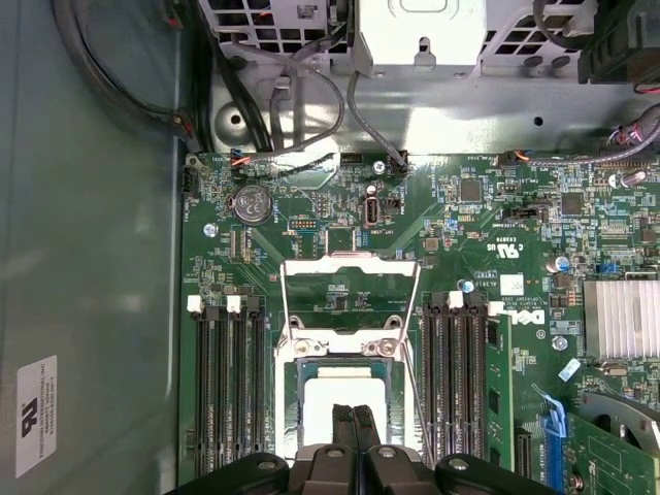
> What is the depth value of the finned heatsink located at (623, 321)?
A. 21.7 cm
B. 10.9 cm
A. 21.7 cm
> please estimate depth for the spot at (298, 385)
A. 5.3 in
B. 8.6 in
B. 8.6 in
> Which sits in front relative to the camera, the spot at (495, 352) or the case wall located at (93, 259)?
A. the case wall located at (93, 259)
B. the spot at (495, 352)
A. the case wall located at (93, 259)
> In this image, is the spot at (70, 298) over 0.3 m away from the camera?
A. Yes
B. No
B. No
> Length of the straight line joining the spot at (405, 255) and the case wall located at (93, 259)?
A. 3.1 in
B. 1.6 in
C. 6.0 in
C. 6.0 in
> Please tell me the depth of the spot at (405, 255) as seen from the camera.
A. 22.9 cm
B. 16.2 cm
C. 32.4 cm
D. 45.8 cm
A. 22.9 cm
